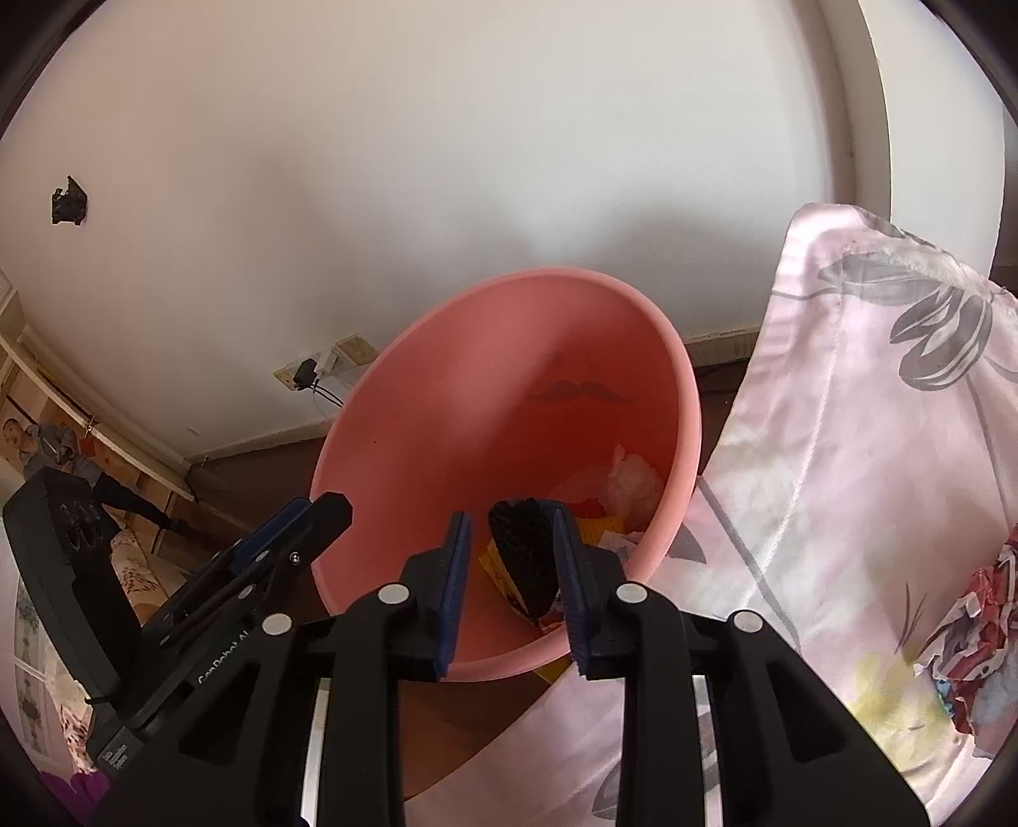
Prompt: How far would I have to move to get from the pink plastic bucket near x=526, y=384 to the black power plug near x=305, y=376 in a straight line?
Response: 783 mm.

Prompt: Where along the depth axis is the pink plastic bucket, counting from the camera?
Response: 305 mm.

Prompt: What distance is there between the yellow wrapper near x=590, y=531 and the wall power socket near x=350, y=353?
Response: 767 mm.

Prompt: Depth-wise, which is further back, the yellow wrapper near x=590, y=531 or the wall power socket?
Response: The wall power socket.

